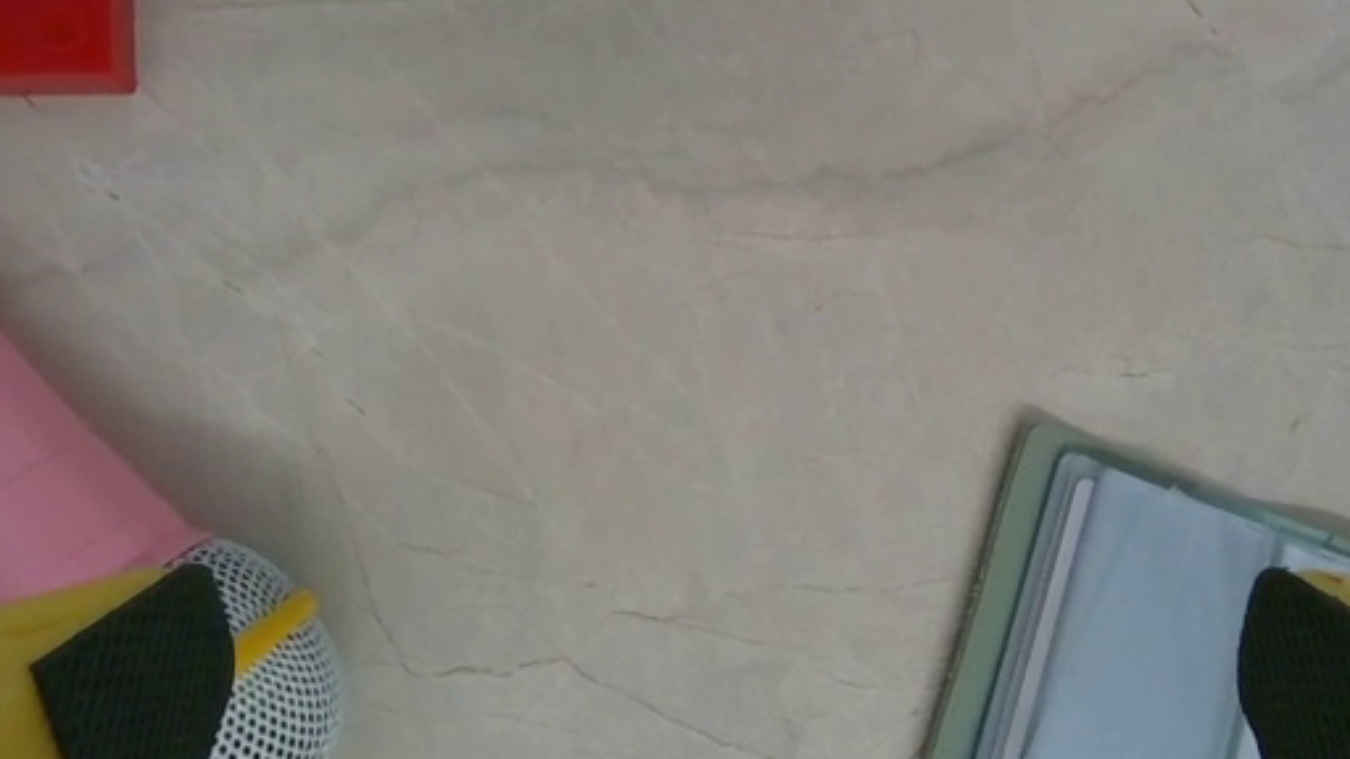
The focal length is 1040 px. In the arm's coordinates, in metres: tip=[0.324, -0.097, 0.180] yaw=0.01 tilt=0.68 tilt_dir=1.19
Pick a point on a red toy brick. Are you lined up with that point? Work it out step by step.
Red toy brick: at (6, 9)
Going straight down, the gripper lands at: (530, 496)
Error right in the picture ≈ -0.111 m
Error up in the picture ≈ 0.103 m
Picture right, in the arm's axes = (cos(yaw), sin(yaw)) = (cos(0.01), sin(0.01)) = (1.000, 0.010)
Picture up, in the arm's axes = (-sin(yaw), cos(yaw)) = (-0.010, 1.000)
Move = error right * picture right + error up * picture up = -0.111 * (1.000, 0.010) + 0.103 * (-0.010, 1.000) = (-0.112, 0.102) m
New position = tip + move = (0.324, -0.097) + (-0.112, 0.102) = (0.212, 0.005) m
Length of the move = sqrt((-0.112)^2 + 0.102^2) = 0.151 m
Lined up (within 0.02 m)? 0.151 >= 0.02, so no
